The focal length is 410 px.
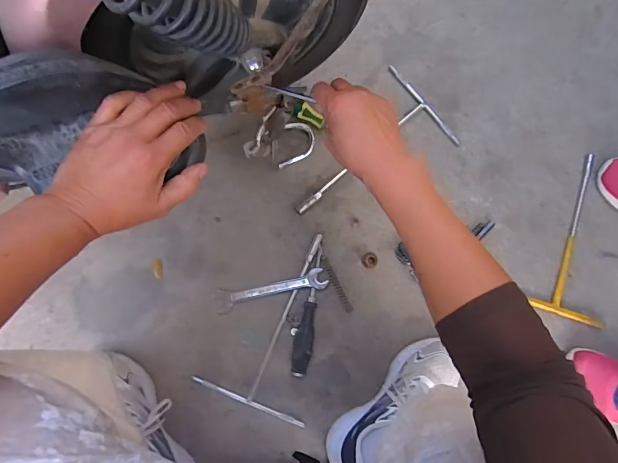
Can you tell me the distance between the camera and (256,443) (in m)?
0.636

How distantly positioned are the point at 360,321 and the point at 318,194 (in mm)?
222

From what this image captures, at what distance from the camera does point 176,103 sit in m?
0.362

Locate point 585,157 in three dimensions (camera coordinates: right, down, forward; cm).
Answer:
(48.1, -12.8, 70.4)

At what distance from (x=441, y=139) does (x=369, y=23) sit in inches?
9.33

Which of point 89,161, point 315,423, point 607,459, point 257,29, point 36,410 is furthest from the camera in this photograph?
point 315,423

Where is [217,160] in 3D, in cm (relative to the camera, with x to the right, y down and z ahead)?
(-15.3, -12.0, 68.6)

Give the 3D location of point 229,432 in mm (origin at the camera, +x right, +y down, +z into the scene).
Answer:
(-124, 315, 637)

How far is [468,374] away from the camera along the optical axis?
1.163 ft

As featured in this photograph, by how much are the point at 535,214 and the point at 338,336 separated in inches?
15.75

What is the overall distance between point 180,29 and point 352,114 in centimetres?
17.2

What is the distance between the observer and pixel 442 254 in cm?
36.2

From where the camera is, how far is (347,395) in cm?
66.1

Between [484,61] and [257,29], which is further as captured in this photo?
[484,61]

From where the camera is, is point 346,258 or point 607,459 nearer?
point 607,459

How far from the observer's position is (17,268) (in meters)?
0.276

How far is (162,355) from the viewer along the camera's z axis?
2.122 feet

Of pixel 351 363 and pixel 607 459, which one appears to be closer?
pixel 607 459

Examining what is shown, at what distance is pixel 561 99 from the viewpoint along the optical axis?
0.698m

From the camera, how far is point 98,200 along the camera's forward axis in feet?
1.096

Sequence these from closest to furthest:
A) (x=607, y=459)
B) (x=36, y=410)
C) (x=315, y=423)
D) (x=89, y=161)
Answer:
1. (x=607, y=459)
2. (x=36, y=410)
3. (x=89, y=161)
4. (x=315, y=423)

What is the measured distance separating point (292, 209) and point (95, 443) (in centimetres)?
43.4

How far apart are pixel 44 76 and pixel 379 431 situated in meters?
0.558
